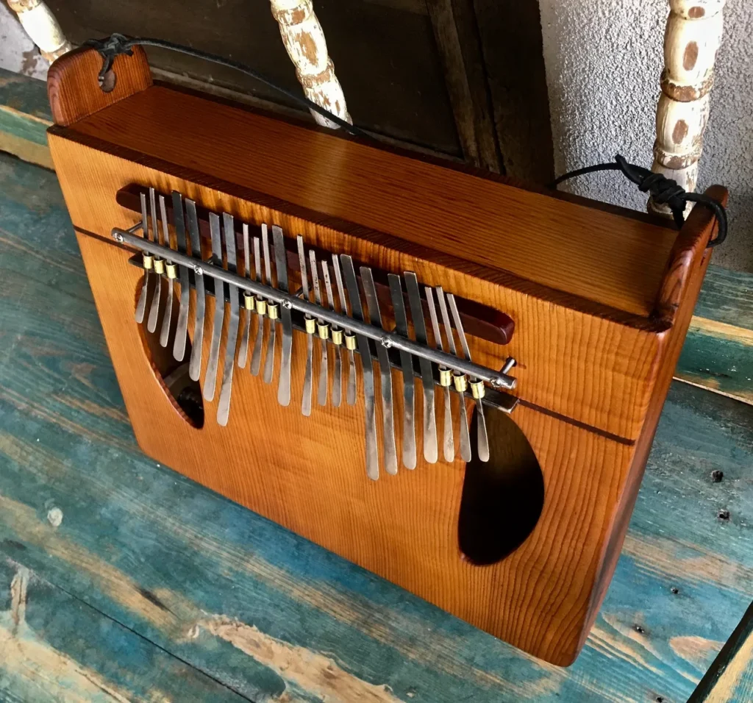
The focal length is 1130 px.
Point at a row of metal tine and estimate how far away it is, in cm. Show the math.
Pixel: (332, 336)
Endpoints: (135, 227), (484, 423)
Size in the image = sqrt((484 - 135)^2 + (423 - 227)^2) = 400 px
Physical size: about 22.0 cm
Distance = focal length * physical size / size in the image = 1130 * 22.0 / 400 = 62.1 cm
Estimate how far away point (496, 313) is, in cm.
56.2
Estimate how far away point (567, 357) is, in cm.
56.0
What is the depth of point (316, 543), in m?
0.764
